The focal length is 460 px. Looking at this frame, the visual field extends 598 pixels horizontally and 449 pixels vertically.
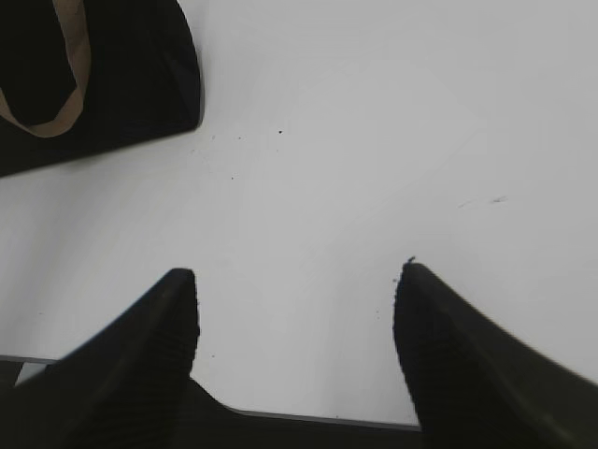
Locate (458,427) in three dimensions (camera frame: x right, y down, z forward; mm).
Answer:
(28, 39, 82)

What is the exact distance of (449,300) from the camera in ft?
0.318

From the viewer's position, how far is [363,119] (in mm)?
441

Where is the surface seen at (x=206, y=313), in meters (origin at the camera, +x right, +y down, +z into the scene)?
(-0.073, 0.083, 0.358)

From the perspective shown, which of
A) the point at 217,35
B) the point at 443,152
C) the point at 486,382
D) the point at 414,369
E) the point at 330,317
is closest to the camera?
the point at 486,382

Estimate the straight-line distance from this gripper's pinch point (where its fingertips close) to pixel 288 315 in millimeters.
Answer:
232

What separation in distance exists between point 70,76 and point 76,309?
0.213 m

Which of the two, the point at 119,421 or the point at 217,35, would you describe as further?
the point at 217,35

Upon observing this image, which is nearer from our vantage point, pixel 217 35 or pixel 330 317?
pixel 330 317

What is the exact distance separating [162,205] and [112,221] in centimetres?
4.7

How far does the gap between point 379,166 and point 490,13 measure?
0.233 meters

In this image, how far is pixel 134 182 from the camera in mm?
443

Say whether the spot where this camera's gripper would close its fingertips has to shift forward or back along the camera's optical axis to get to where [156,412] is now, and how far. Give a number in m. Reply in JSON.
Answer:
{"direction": "back", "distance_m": 0.031}

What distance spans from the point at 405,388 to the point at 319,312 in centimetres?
7.9

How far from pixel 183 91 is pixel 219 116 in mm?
42

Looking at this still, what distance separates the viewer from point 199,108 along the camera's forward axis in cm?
48.3

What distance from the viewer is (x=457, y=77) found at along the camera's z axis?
45.2 cm

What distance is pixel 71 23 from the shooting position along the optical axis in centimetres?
39.7

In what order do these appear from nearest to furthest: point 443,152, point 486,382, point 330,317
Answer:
point 486,382 < point 330,317 < point 443,152

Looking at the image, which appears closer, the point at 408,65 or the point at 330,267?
the point at 330,267

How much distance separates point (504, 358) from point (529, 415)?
1.7 cm

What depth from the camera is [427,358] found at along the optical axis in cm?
9.8

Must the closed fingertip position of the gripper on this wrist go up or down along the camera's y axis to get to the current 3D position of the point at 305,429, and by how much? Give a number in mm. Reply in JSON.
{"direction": "down", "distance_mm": 120}

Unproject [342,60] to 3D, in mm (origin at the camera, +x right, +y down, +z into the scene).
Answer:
(44, -157, 492)

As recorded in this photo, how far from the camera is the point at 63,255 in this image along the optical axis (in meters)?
0.410

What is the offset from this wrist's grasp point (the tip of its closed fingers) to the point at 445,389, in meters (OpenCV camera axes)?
(0.029, 0.009, -0.033)

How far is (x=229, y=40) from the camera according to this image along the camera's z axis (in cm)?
53.9
